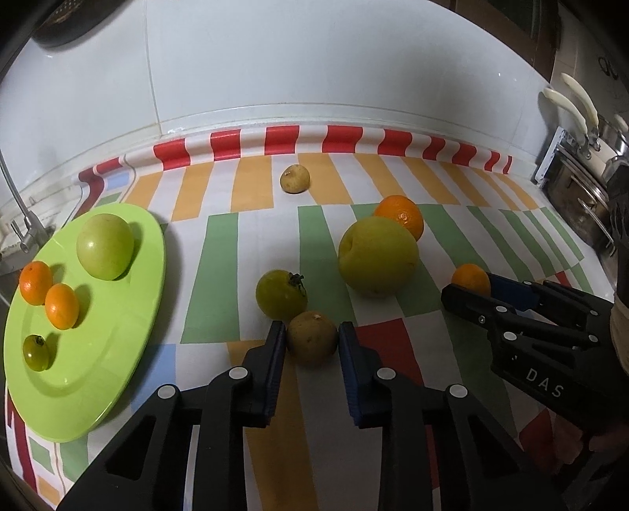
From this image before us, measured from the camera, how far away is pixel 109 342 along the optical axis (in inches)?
4.18

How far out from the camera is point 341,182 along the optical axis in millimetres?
235

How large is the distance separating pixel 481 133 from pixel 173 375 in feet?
1.652

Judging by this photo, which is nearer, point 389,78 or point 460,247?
point 460,247

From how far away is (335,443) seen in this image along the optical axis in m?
0.097

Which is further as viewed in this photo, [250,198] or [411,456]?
[250,198]

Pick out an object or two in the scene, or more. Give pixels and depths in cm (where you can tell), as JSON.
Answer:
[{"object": "small green tomato", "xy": [36, 352]}, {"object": "green apple", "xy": [104, 246], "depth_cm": 11.8}, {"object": "small tan fruit", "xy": [295, 179], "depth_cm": 20.5}, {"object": "small brown fruit", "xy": [312, 337], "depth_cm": 11.0}, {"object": "large yellow-green fruit", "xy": [378, 256], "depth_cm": 12.5}, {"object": "green plate", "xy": [105, 377]}]

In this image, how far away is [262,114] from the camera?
0.799 ft

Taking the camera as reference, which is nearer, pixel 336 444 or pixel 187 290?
pixel 336 444

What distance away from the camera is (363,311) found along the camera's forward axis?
0.481 feet

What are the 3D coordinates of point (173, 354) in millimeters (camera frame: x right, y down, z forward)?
(-81, 51, 118)

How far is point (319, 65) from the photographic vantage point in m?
0.206

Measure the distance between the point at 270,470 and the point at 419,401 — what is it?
3.23 inches

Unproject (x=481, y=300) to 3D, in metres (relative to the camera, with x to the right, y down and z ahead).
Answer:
(0.099, 0.019, 0.115)

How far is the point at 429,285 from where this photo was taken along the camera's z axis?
0.161 m

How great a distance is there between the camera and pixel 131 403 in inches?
3.68

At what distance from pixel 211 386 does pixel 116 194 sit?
0.959 ft

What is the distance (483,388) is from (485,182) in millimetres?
318
